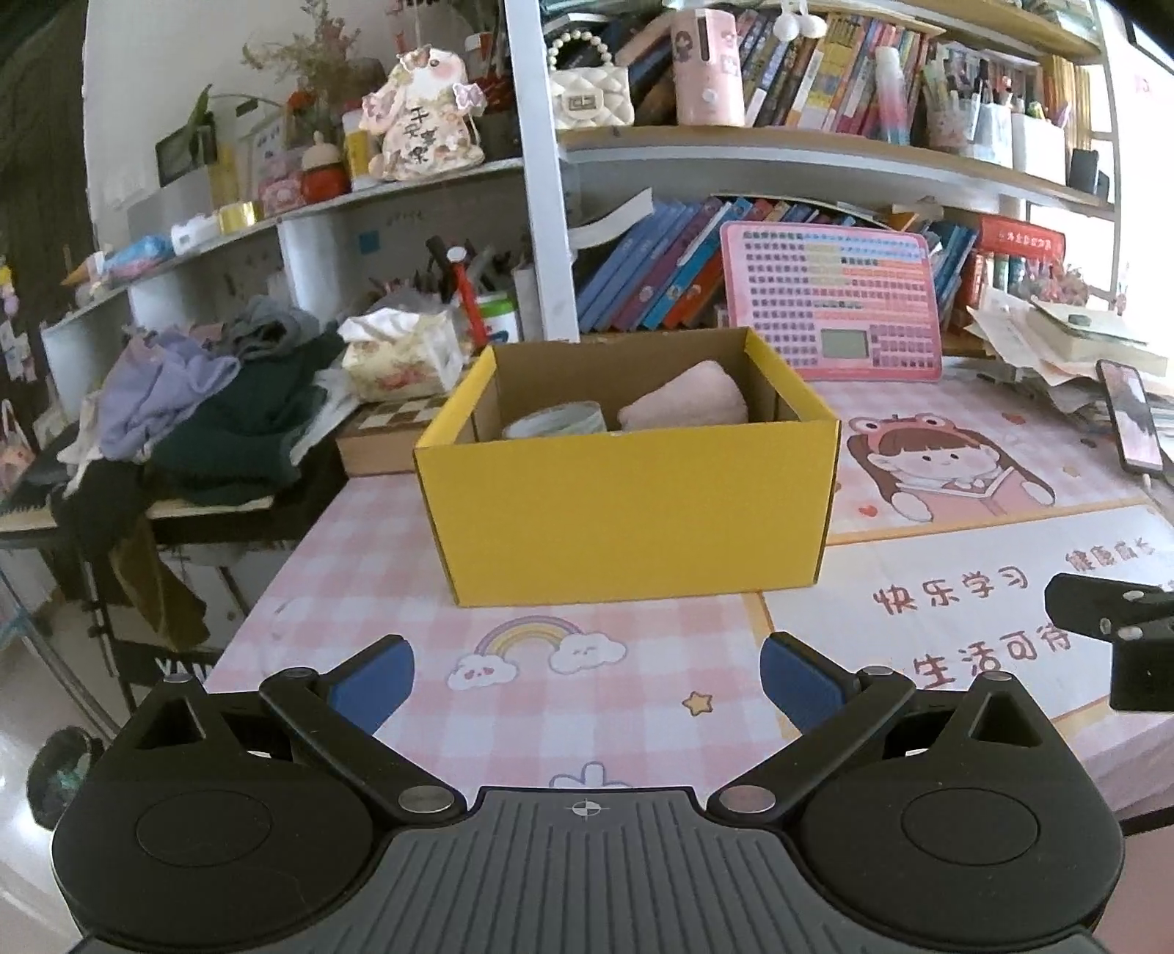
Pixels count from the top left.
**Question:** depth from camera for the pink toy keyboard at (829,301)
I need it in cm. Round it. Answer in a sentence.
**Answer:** Looking through the camera, the pink toy keyboard at (829,301) is about 64 centimetres away.

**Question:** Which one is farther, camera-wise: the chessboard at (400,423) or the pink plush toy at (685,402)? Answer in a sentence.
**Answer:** Of the two, the chessboard at (400,423) and the pink plush toy at (685,402), the farther is the chessboard.

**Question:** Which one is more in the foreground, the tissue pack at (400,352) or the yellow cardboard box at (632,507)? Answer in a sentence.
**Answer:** Comparing the tissue pack at (400,352) with the yellow cardboard box at (632,507), the nearer to the camera is the yellow cardboard box.

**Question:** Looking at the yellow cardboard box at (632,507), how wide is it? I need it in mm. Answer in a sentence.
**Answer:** The yellow cardboard box at (632,507) is roughly 239 millimetres across.

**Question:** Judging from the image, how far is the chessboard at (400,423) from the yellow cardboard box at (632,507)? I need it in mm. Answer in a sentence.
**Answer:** Between the chessboard at (400,423) and the yellow cardboard box at (632,507), the distance is 314 millimetres.

